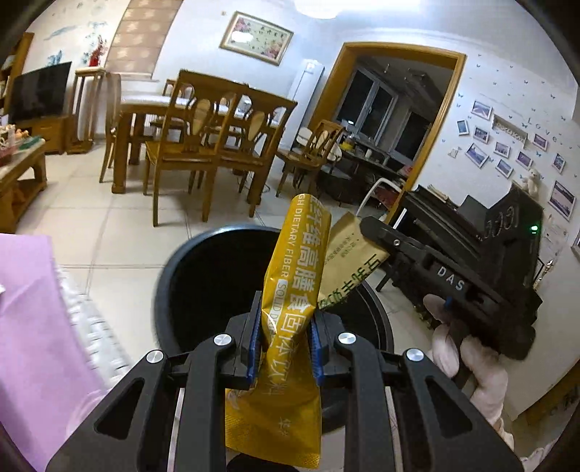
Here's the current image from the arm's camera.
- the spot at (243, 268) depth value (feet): 1
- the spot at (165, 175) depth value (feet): 6
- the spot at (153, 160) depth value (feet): 4
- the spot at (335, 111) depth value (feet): 11
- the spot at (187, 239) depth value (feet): 4
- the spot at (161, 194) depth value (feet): 5
